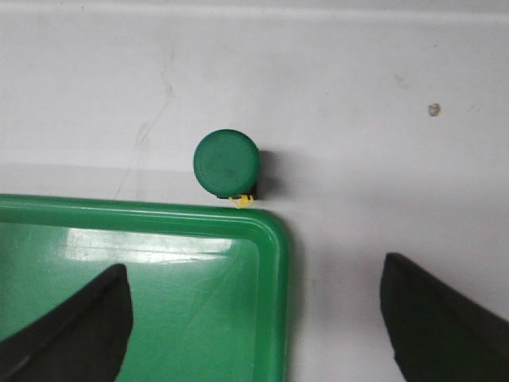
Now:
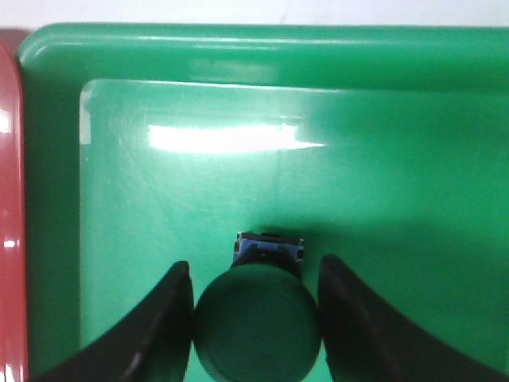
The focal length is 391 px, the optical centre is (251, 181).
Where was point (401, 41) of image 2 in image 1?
[166, 213]
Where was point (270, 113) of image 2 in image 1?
[108, 245]
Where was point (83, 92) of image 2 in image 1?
out of view
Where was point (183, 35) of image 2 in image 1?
[51, 203]
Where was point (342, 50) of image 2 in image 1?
[138, 215]
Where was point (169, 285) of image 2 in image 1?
on the gripper
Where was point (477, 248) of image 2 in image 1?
[224, 327]
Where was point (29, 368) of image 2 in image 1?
out of view
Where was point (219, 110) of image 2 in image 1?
[76, 242]
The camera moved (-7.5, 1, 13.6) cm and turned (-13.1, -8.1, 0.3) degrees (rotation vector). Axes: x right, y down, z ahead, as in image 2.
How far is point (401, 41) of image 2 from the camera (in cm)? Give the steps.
Match in image 1: (166, 213)
Lens distortion: small
Corrected for the turn = (166, 213) rotated by (13.1, 8.1, -0.3) degrees = (222, 124)
Shift in x = 222 - 401 = -179 px
Pixels from centre = 222 - 251 = -29 px
Depth = (focal length × move right - pixels from centre × move ahead) / shift = (391 × (-7.5) - (-29) × 13.6) / (-179) = (-2932.5 - (-394.4)) / (-179) = -2538.1 / (-179) = 14.2 cm
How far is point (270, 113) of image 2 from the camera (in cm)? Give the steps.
Match in image 1: (108, 245)
Lens distortion: small
Corrected for the turn = (108, 245) rotated by (13.1, 8.1, -0.3) degrees = (169, 155)
Shift in x = 169 - 270 = -101 px
Pixels from centre = 169 - 251 = -82 px
Depth = (focal length × move right - pixels from centre × move ahead) / shift = (391 × (-7.5) - (-82) × 13.6) / (-101) = (-2932.5 - (-1115.2)) / (-101) = -1817.3 / (-101) = 18.0 cm
